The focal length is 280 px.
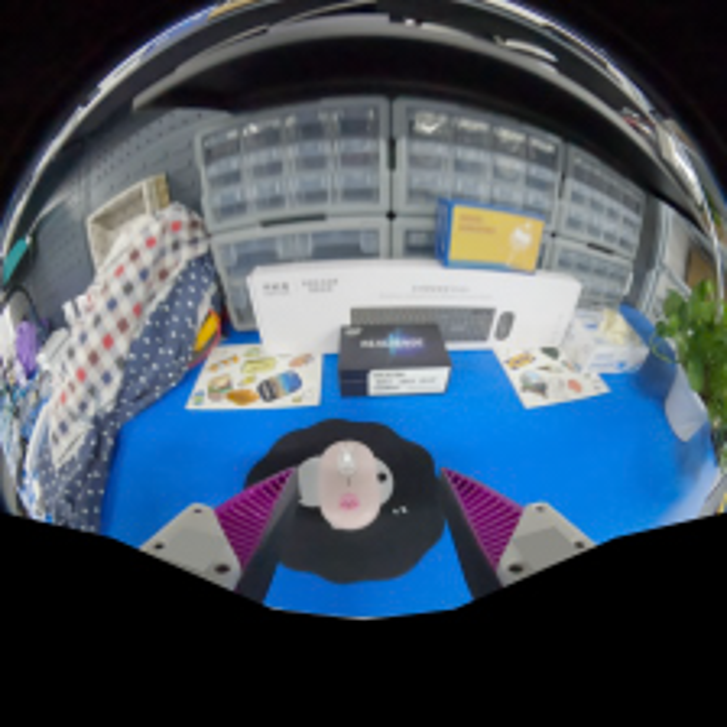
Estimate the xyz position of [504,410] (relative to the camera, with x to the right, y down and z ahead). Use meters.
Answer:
(0.193, 0.066, 0.354)

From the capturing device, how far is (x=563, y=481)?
0.260 meters

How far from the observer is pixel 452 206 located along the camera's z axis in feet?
0.994

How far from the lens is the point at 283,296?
385 millimetres

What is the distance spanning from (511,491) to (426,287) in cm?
28.5

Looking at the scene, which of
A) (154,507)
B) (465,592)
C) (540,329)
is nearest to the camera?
(465,592)

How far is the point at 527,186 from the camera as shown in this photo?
321 mm

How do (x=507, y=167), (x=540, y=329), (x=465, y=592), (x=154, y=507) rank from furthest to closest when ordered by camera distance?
(x=540, y=329)
(x=507, y=167)
(x=154, y=507)
(x=465, y=592)

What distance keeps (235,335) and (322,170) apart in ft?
1.104

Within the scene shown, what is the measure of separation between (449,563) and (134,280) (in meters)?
0.551

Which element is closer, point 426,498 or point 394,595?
point 394,595

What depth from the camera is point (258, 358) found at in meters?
0.449

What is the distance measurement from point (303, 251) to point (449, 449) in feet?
1.129

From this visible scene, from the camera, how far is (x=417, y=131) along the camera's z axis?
281 mm

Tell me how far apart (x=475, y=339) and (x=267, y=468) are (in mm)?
360

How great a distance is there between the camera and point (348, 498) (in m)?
0.246

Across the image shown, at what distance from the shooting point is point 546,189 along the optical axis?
318mm

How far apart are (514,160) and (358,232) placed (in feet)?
0.899

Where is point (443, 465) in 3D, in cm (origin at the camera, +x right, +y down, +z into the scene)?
(8.9, 11.7, 29.9)

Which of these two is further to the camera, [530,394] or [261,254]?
[261,254]

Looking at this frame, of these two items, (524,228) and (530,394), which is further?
(530,394)

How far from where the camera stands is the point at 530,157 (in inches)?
11.21

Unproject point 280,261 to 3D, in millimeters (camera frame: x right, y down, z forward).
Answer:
(-130, -158, 411)
